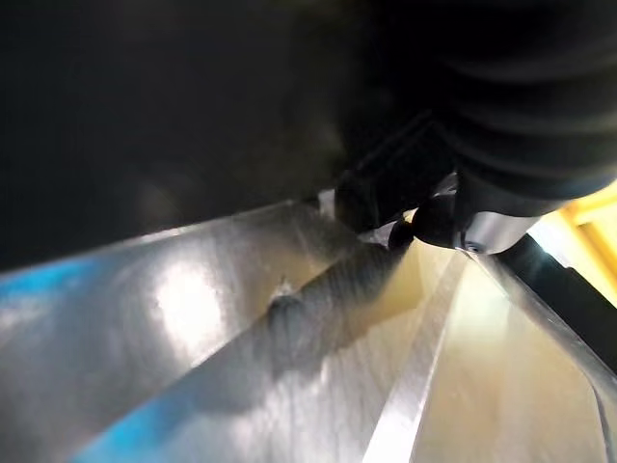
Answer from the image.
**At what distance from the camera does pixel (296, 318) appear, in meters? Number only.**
0.080

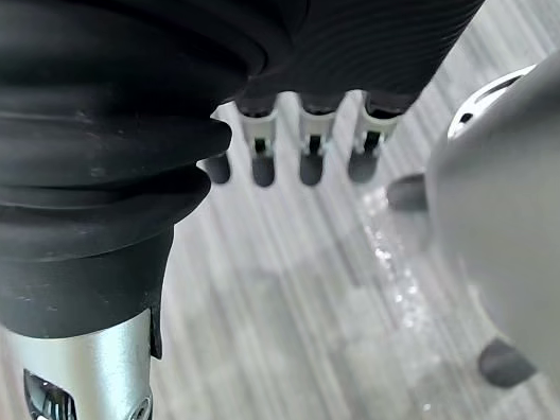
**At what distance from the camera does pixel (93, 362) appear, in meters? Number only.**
0.076

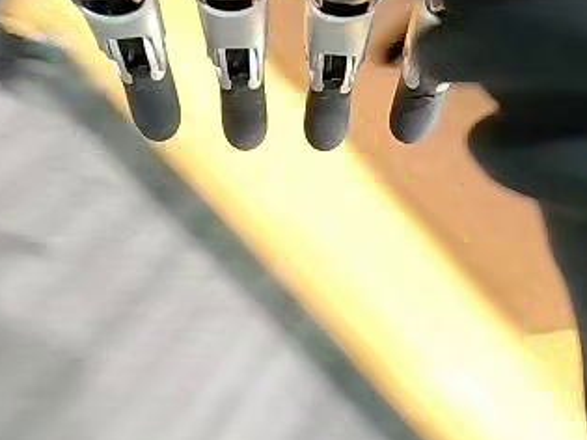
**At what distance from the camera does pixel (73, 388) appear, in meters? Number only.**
0.576

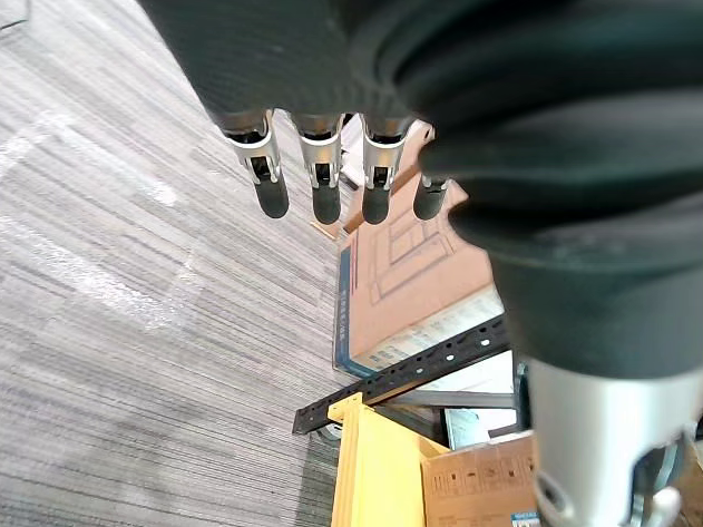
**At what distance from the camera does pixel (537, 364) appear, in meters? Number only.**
0.062

